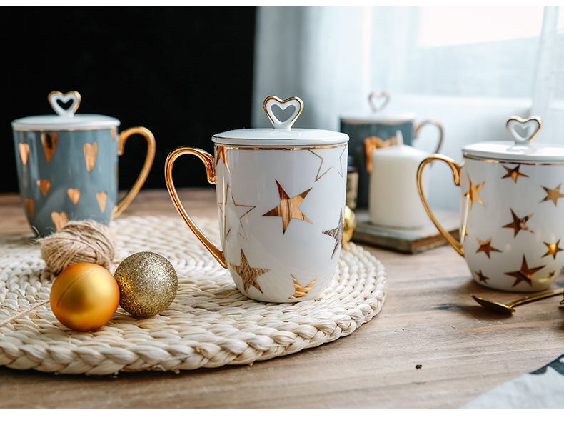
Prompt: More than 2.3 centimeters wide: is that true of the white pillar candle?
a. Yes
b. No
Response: a. Yes

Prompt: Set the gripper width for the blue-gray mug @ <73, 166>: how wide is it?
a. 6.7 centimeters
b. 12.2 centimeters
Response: b. 12.2 centimeters

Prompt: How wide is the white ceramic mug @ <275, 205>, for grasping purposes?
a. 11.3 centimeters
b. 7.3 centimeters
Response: a. 11.3 centimeters

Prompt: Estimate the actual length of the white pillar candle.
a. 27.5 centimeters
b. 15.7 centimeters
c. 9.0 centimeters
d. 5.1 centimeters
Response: c. 9.0 centimeters

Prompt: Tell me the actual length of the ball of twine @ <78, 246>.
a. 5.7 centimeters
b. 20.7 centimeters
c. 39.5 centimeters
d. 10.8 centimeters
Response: a. 5.7 centimeters

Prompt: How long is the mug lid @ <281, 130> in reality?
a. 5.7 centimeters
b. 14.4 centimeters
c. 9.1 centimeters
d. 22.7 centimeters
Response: c. 9.1 centimeters

